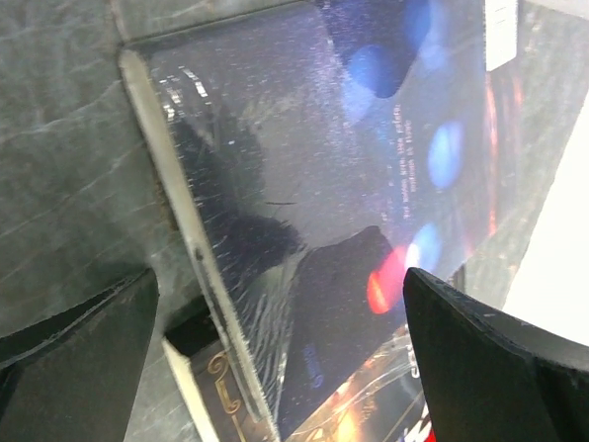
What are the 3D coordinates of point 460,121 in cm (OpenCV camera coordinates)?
(8.0, -4.8, 20.8)

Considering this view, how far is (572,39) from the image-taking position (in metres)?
0.377

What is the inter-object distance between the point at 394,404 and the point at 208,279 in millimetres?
181

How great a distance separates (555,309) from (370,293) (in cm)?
52.5

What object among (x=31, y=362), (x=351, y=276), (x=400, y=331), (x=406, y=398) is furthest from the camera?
(x=406, y=398)

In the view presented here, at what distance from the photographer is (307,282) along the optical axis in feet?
0.522

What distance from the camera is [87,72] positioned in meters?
0.113

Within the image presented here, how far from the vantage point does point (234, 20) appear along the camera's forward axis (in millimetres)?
124

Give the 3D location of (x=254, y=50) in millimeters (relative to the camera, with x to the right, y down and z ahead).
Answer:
(-12, -49, 124)

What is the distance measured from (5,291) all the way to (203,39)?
89 mm

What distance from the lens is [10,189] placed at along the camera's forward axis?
0.109 m

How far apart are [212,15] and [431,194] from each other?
0.126m

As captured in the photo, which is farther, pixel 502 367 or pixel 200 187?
pixel 200 187

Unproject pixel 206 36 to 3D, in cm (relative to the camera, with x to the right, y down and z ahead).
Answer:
(-2.4, -5.0, 11.6)

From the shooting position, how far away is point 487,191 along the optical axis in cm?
24.6

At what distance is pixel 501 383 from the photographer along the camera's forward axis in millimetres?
83

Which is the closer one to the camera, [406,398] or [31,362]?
[31,362]

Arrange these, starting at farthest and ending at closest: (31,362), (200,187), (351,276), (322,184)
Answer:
(351,276) → (322,184) → (200,187) → (31,362)

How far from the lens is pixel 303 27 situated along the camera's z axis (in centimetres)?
13.4

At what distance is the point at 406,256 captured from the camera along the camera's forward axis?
201 mm

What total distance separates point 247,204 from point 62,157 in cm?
5.3

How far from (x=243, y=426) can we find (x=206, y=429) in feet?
0.052

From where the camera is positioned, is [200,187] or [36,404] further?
[200,187]
